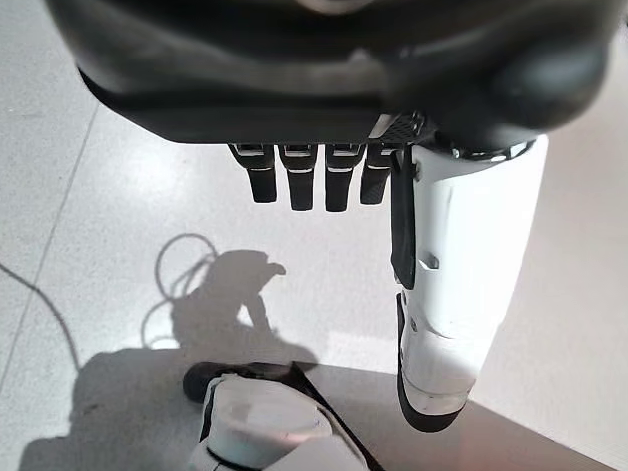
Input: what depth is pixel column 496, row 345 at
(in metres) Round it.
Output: Estimated at 0.68 metres.
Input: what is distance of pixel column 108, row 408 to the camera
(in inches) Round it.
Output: 18 inches from the camera.
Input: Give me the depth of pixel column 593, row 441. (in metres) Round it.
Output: I'd estimate 0.68 metres.
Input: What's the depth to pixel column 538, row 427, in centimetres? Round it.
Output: Roughly 65 centimetres from the viewpoint.
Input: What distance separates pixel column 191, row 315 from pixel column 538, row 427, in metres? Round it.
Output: Roughly 0.71 metres.
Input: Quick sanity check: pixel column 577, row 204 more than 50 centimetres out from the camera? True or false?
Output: True
